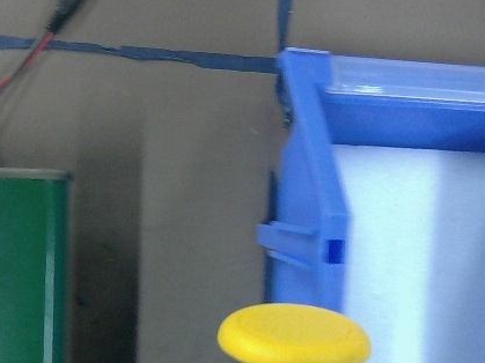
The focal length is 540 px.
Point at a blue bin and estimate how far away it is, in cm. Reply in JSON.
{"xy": [346, 101], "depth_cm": 30.2}
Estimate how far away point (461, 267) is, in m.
0.363
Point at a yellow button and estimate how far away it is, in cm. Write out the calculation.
Position in the image: (293, 345)
Edge pixels: (220, 346), (369, 346)
Size in the image = 369 - 220 = 149 px
Actual size ≈ 4.0 cm
Depth = focal length × actual size / size in the image = 540 × 4.0 / 149 = 14.5 cm
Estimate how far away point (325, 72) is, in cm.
30.0
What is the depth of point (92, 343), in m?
0.340
